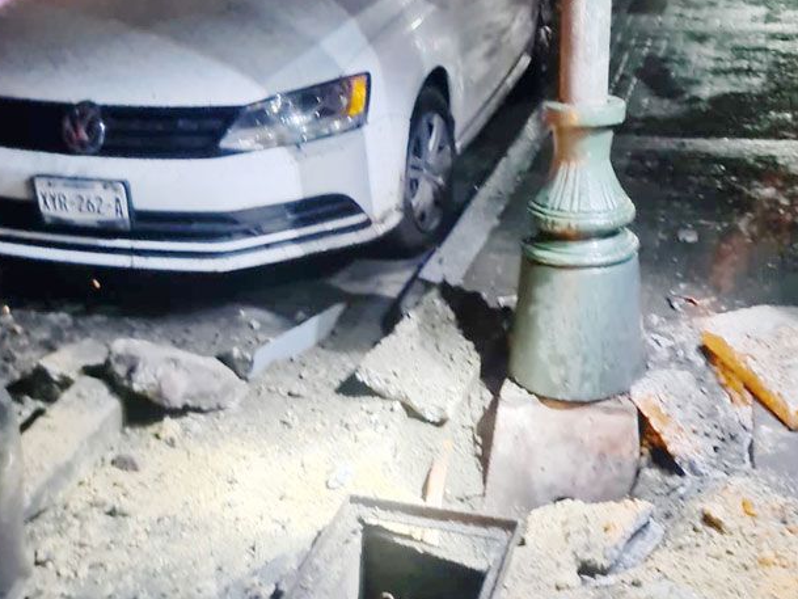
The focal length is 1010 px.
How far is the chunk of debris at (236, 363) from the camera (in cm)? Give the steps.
Opposite edges: (216, 355), (252, 355)
True size ~ 14.1 cm
Size in pixels = 252 - 216 = 36 px
Depth = focal length * true size / size in pixels = 1010 * 14.1 / 36 = 395.6 cm
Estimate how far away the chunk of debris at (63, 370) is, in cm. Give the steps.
Opposite edges: (29, 394), (101, 340)
True size ~ 32.5 cm
Size in pixels = sqrt((101 - 29)**2 + (394 - 340)**2) = 90 px
Depth = focal length * true size / size in pixels = 1010 * 32.5 / 90 = 364.7 cm
